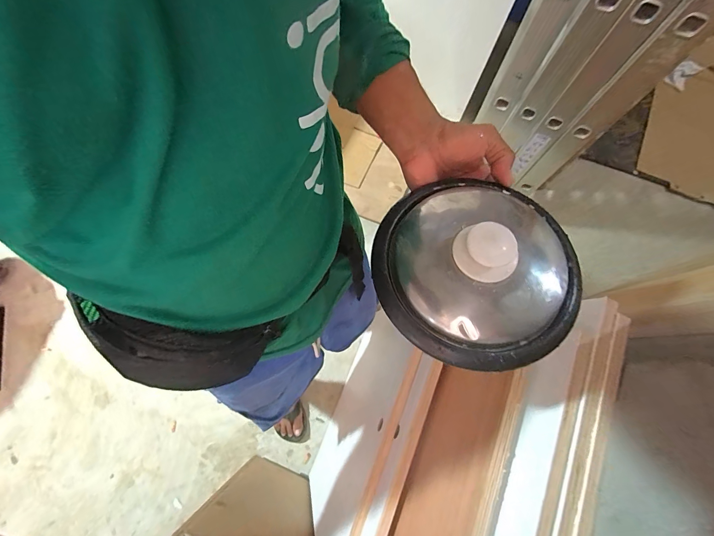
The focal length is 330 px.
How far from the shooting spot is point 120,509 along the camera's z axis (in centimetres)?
110.2

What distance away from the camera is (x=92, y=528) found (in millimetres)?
1100

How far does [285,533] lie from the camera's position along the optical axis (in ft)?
2.583

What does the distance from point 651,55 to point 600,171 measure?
96.2 centimetres

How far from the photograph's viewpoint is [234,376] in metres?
0.386

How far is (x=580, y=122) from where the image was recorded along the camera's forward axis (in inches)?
31.36

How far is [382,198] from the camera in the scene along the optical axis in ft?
4.458

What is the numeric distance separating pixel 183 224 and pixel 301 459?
1.130 metres

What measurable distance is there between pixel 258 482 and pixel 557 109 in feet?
4.134

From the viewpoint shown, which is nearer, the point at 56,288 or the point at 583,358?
the point at 583,358

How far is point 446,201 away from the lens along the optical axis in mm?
331

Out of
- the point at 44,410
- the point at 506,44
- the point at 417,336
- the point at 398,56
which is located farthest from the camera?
the point at 44,410

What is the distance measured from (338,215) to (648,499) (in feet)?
1.373

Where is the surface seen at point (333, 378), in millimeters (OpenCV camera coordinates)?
(-85, 403, 1213)

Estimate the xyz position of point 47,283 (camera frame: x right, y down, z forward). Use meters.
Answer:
(-1.233, 0.063, 1.325)

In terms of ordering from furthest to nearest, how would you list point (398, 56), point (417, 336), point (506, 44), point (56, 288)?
point (56, 288), point (506, 44), point (398, 56), point (417, 336)

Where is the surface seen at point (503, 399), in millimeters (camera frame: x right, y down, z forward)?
(193, 173, 438)

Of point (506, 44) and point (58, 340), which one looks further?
point (58, 340)

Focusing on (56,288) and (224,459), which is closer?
(224,459)

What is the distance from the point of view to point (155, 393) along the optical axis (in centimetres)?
120.0

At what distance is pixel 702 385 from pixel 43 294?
6.027 feet

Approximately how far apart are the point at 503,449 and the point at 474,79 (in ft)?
3.711

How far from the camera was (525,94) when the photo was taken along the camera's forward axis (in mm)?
787
